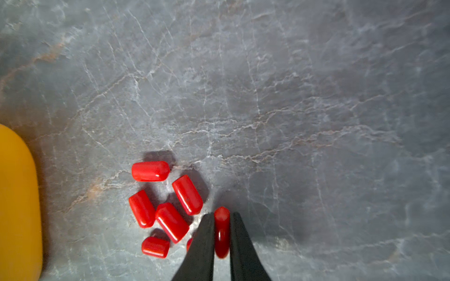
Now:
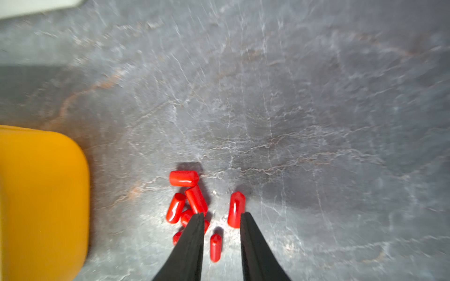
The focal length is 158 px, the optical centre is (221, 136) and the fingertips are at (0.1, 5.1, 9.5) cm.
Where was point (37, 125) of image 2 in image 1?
out of view
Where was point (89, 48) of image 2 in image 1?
[23, 8]
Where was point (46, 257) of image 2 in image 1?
out of view
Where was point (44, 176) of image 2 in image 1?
out of view
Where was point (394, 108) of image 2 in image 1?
[416, 68]
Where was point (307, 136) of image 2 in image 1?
[304, 111]
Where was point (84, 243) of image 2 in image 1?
[38, 254]
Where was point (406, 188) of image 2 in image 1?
[428, 172]
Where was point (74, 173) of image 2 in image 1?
[18, 171]
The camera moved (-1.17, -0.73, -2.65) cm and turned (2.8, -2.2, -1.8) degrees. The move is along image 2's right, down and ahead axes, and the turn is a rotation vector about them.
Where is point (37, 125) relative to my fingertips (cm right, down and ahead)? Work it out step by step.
In image 1: out of view, so can't triangulate
Depth by eye: about 17.3 cm
Right of the camera: about -20.3 cm
Down from the camera: about -1.1 cm
From the fingertips = (right, down, depth) - fingertips = (-20.3, -1.1, 17.3) - (0.1, 5.1, 9.5) = (-20.4, -6.2, 7.8) cm
If I closed now, would that point be between the fingertips? no
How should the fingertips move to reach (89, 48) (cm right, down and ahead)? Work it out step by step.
In image 1: (23, 8)
Lens distortion: small
Without the rotation = (23, 8) rotated by (-2.8, 2.2, 1.8) degrees = (48, 20)
Disparity in x = 48 - 89 = -41 px
Pixels from centre = 48 - 221 = -173 px
Depth = (focal length * move right - pixels from centre * move ahead) / disparity = (158 * (-1.17) - (-173) * (-2.65)) / (-41) = (-184.86 - 458.45) / (-41) = -643.31 / (-41) = 15.7 cm
Right of the camera: about -13.2 cm
Down from the camera: about -8.2 cm
From the fingertips = (right, down, depth) - fingertips = (-13.2, -8.2, 15.7) - (0.1, 5.1, 9.5) = (-13.3, -13.3, 6.2) cm
If I closed now, would that point be between the fingertips? no
